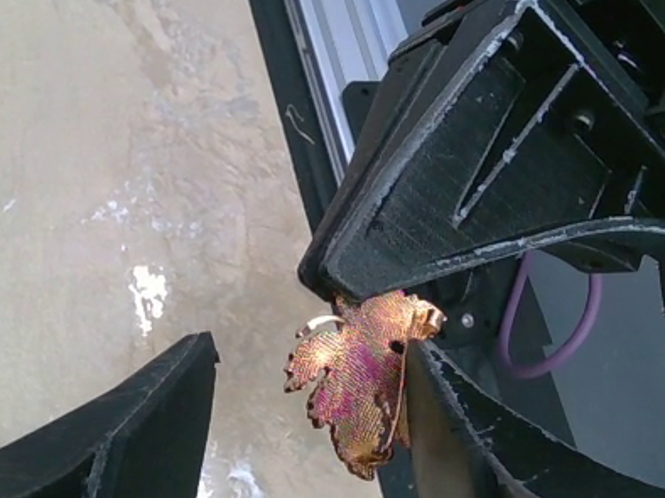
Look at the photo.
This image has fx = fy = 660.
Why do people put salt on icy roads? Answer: Salt lowers the freezing point of water, which helps the ice melt.
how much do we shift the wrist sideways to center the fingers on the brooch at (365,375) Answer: right by 1.3 cm
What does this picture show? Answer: It shows a shiny, leaf-shaped metallic ornament among black gripper parts, beside a worn beige surface.
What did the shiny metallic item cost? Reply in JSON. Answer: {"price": null, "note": "can't tell from the photo"}
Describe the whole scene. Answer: A coppery, leaf-shaped ornament with pink and gold tones sits by black mechanical parts near the bottom of the view. A worn, glossy beige surface fills the left side. On the right are a large scuffed black part, a silver metal rail and a purple cable.
